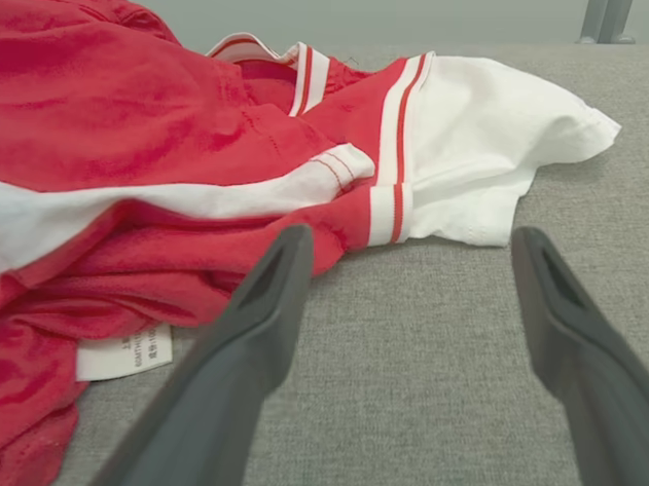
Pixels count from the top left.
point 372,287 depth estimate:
0.189 m.
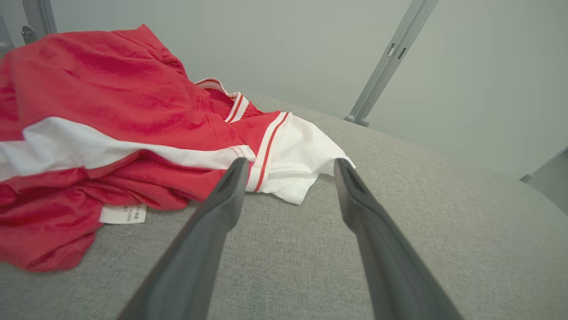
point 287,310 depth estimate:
0.148 m.
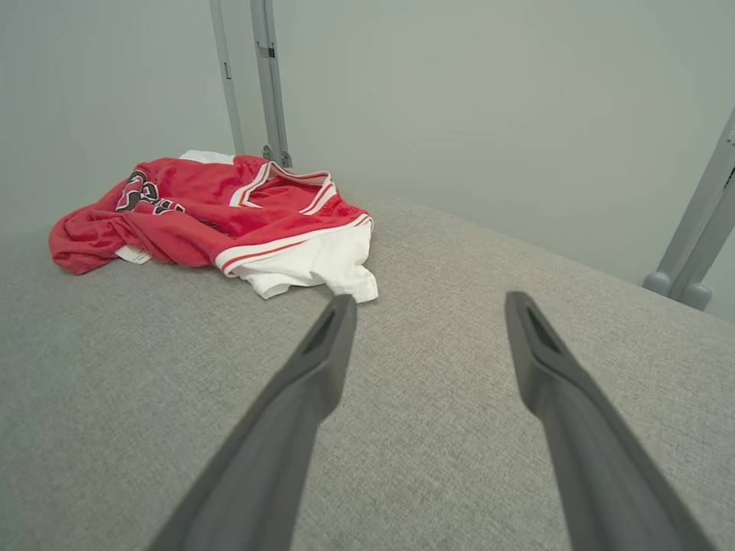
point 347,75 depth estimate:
0.775 m.
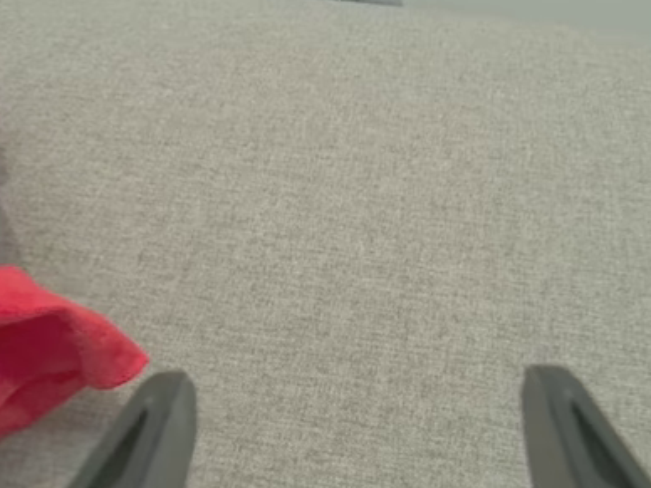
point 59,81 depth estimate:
0.321 m.
